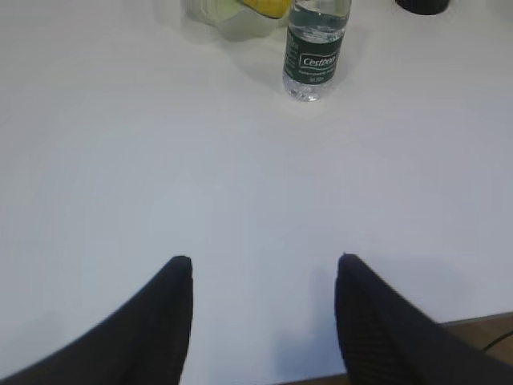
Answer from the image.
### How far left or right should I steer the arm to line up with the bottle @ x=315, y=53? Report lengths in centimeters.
Just about 5.6 centimeters right.

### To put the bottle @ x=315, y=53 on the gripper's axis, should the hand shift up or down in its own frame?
The gripper should go up.

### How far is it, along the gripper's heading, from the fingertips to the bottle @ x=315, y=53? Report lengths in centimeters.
I'd say 32.3 centimeters.

